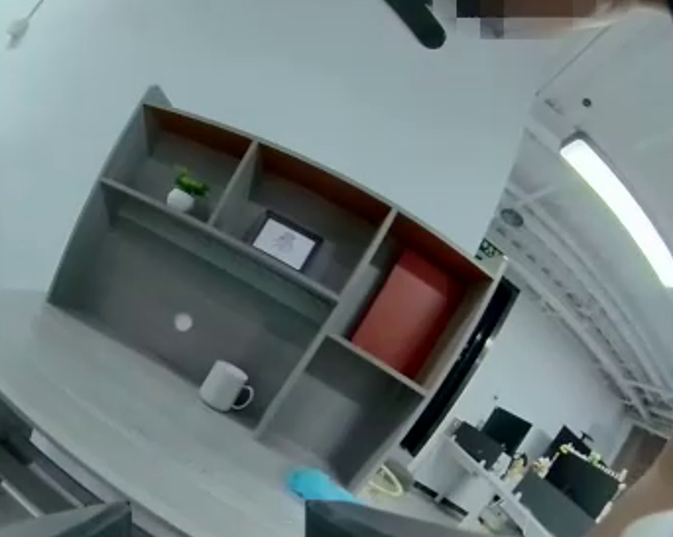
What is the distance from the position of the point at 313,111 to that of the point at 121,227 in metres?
0.595

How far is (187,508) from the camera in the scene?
24.2 centimetres

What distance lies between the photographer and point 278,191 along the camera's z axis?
2.461ft

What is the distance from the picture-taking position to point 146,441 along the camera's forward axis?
0.309m

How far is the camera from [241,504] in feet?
1.021

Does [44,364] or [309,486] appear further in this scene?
[309,486]

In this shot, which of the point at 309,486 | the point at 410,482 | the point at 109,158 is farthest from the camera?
the point at 410,482

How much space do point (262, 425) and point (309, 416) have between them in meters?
0.167

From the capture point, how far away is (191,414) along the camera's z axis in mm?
473

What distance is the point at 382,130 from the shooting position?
81.0 cm

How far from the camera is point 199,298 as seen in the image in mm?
684

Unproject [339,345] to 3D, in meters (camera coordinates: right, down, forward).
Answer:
(0.012, 0.180, 0.713)

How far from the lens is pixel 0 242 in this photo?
24.50 inches

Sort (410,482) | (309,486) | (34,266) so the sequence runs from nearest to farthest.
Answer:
(309,486) → (34,266) → (410,482)

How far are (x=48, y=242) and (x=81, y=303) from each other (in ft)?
0.869

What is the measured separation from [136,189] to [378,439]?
887mm

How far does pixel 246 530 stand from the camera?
0.269 m

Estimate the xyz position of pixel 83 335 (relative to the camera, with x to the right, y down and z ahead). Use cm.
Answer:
(-54.4, 11.8, 48.0)

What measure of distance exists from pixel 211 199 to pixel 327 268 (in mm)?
335

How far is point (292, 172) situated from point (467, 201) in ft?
1.479

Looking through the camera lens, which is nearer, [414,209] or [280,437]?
[280,437]

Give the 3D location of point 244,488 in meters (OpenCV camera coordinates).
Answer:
(-0.119, 0.332, 0.353)
